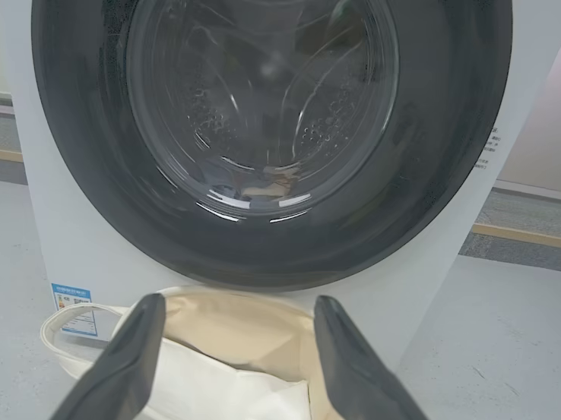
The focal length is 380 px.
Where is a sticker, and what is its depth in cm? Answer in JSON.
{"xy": [62, 291], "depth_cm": 62.0}
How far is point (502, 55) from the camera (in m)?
0.332
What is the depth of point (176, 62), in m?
0.434
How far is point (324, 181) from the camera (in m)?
0.487
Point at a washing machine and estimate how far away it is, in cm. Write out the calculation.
Position in the image: (269, 137)
Edge pixels: (28, 183), (492, 183)
Size in pixels = 492 - 28 = 464 px
True size ≈ 59.9 cm
Depth = focal length · true size / size in pixels = 380 · 59.9 / 464 = 49.1 cm
